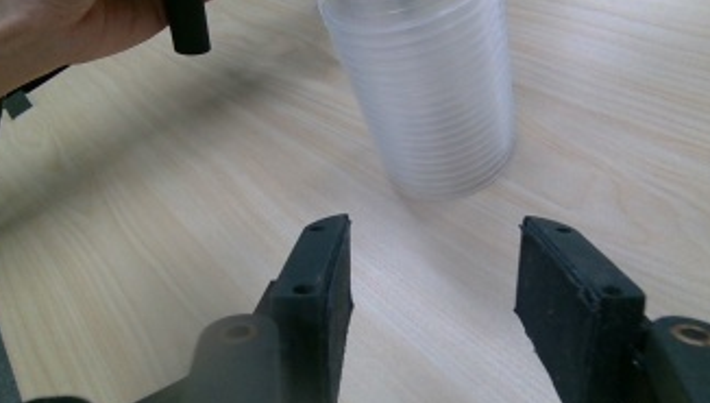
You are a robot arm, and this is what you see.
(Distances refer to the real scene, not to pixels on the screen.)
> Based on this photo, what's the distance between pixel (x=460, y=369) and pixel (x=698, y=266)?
~9.7 cm
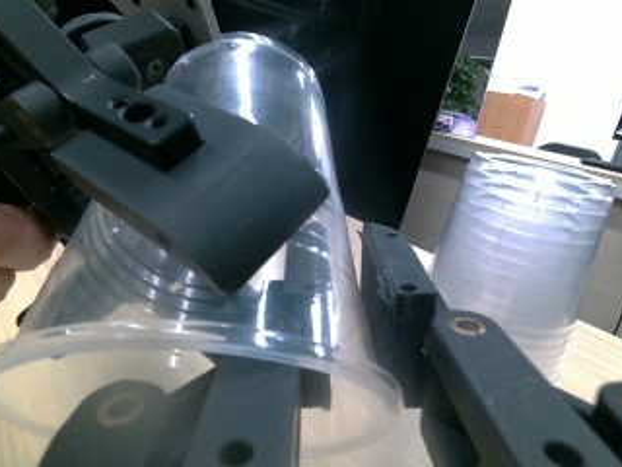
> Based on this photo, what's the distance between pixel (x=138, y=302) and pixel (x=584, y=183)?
~14.5 cm
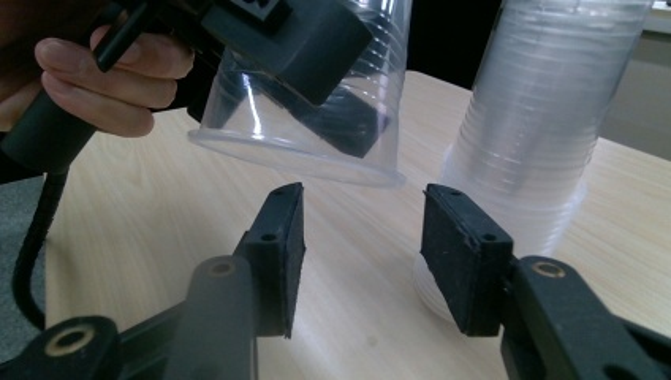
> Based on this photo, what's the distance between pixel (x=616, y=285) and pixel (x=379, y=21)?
~26.0 cm
